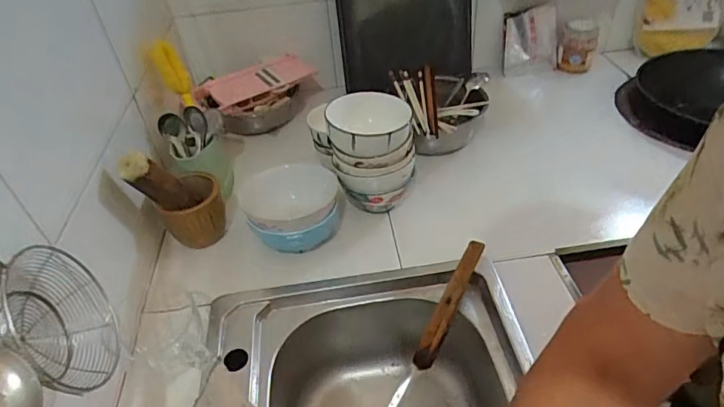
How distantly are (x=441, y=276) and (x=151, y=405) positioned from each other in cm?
40.4

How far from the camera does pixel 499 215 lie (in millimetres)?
1053

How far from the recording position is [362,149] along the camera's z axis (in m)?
0.679

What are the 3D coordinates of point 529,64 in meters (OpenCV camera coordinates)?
(0.383, -0.319, 1.095)

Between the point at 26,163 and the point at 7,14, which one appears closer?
the point at 7,14

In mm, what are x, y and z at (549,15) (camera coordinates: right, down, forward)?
(402, -405, 1025)

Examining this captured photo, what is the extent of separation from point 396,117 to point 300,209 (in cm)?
20.6

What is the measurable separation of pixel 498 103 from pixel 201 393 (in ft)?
2.810

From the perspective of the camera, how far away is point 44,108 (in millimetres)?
786

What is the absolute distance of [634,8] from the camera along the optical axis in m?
1.062

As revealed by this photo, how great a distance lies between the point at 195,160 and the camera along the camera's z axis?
76.4cm

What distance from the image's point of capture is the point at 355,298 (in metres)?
0.685

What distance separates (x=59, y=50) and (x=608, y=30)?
42.03 inches

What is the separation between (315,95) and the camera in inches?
44.25

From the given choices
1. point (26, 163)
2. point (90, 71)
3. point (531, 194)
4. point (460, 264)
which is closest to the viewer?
point (460, 264)

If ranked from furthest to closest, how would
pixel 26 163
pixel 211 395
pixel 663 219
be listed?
pixel 26 163 → pixel 211 395 → pixel 663 219

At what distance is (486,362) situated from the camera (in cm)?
71.0

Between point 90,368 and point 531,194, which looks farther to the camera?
point 531,194

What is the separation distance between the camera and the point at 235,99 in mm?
1022

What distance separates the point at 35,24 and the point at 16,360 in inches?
21.40

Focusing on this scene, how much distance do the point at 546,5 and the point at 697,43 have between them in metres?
0.358

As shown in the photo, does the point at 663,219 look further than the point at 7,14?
No

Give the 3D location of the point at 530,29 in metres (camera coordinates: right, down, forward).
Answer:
(0.365, -0.379, 1.035)
